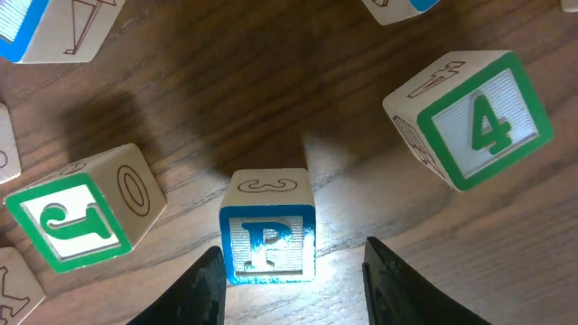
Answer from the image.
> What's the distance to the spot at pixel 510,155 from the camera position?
approx. 3.3 inches
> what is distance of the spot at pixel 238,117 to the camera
approx. 4.3 inches
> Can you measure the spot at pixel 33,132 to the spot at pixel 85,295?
approx. 3.1 inches
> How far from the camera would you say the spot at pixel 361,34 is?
approx. 4.0 inches
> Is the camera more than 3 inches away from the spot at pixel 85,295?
yes
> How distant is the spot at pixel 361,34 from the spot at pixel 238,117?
approx. 2.1 inches
